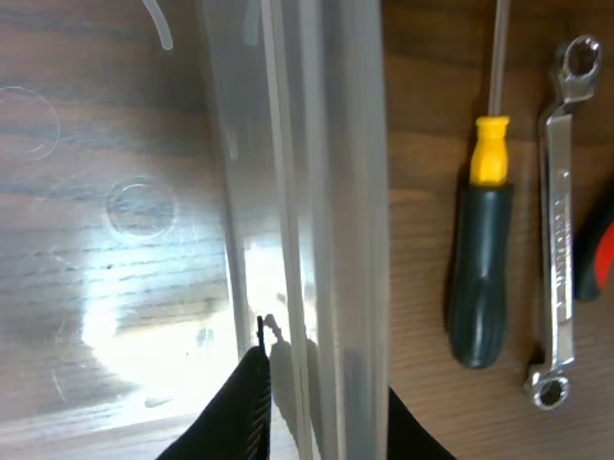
I'm trying to tell which is farther from the camera, point (x=449, y=59) or point (x=85, y=111).

point (x=449, y=59)

I'm trying to tell which is farther from the camera, point (x=312, y=74) or point (x=522, y=353).

point (x=522, y=353)

What is the distance between the camera and point (x=70, y=395)? Roughly is fine.

about 15 cm

I need to know: is point (x=346, y=109) over 8 cm from the camera? Yes or no?

yes

What's the length of the vector from point (x=312, y=74) to point (x=85, y=111)? Roughly is fine.

about 7 cm

